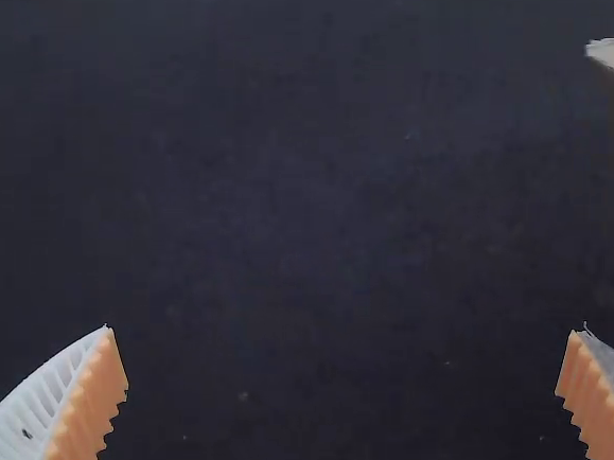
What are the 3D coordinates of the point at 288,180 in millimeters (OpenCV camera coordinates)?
(-10, -27, 320)

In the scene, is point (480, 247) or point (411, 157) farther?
point (411, 157)

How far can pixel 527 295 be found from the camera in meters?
0.267

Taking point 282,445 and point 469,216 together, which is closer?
point 282,445

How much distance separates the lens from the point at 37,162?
1.190 feet

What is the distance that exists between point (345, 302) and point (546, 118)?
16.4cm

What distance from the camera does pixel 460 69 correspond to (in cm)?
34.4

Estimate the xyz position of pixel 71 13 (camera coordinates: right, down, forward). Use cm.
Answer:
(-21.9, -19.9, 45.4)

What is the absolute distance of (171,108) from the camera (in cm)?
36.3

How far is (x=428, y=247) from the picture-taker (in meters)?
0.288

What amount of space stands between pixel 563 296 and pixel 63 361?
0.763 ft

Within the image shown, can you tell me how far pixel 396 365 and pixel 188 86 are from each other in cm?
22.7

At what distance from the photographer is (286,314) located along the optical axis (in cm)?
28.2

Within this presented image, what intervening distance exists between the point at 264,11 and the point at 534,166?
224 mm

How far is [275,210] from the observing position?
1.023 feet

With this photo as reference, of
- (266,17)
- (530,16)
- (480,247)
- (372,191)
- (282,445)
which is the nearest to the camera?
(282,445)

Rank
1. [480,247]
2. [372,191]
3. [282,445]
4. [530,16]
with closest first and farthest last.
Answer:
1. [282,445]
2. [480,247]
3. [372,191]
4. [530,16]

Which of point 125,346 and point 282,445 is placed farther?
point 125,346

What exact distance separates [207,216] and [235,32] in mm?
153

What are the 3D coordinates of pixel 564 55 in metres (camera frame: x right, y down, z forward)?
(0.169, -0.118, 0.341)

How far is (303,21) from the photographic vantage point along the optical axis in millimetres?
386

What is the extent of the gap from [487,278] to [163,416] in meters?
0.172

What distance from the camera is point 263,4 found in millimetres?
404
